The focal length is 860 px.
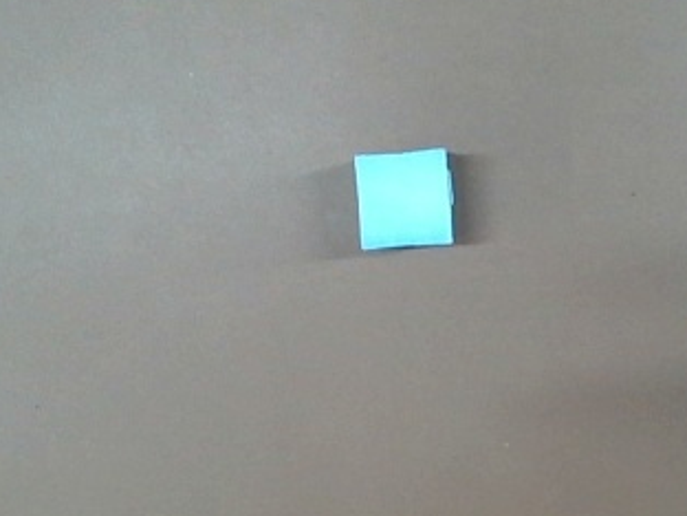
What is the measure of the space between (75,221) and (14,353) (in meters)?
0.11

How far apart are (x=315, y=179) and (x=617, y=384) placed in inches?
10.39

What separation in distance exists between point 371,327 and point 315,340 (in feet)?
0.14

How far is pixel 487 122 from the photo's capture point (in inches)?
23.79

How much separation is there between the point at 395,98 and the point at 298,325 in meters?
0.17

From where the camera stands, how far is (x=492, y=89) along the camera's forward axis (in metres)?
0.60

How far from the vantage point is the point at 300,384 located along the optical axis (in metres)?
0.63

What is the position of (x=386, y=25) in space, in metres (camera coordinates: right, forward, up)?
(0.031, 0.608, 0.158)

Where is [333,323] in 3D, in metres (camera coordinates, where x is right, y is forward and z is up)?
(-0.006, 0.627, -0.048)

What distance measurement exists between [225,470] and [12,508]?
6.65 inches

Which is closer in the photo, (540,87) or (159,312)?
(540,87)

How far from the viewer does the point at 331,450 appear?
634mm

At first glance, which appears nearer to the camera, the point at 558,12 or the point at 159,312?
the point at 558,12

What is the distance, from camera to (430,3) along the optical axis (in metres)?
0.60

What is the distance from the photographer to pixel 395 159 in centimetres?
55.5

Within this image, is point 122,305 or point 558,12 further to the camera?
point 122,305

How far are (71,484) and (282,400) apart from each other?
17.6cm

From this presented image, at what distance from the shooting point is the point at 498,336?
24.14 inches

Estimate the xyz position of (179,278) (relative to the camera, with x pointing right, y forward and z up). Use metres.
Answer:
(-0.117, 0.638, -0.017)

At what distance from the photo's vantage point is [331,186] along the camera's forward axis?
2.036ft

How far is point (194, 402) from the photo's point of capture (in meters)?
0.64
